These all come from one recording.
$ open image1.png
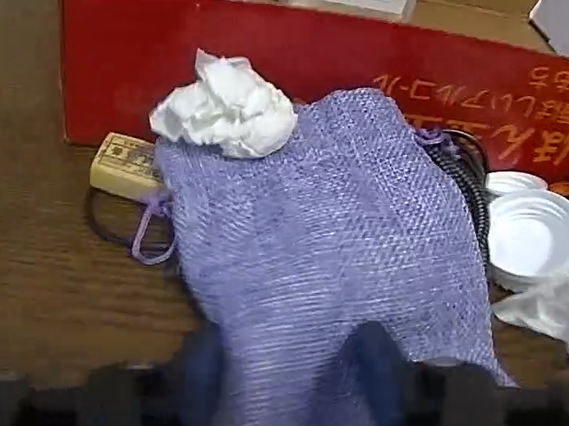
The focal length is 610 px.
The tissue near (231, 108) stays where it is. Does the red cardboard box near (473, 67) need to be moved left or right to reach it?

Left.

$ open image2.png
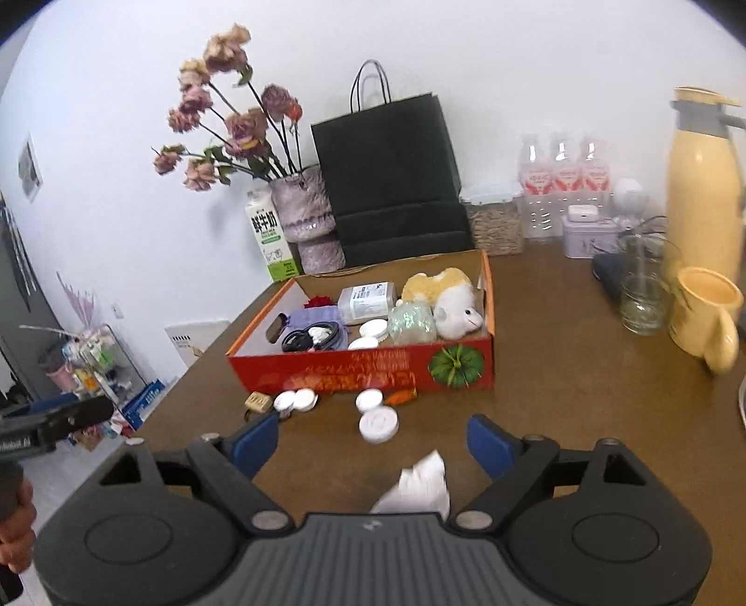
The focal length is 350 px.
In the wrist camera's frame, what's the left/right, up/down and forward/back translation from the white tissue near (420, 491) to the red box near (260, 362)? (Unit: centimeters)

Left by 17.6 centimeters, up by 8.7 centimeters and forward by 16.4 centimeters.

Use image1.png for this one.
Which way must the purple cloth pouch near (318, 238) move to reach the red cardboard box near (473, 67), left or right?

Right.

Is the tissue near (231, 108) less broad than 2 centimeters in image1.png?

No.

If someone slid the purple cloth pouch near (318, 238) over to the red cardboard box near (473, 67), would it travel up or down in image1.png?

Up.

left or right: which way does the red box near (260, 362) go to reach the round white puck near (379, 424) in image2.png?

Right.

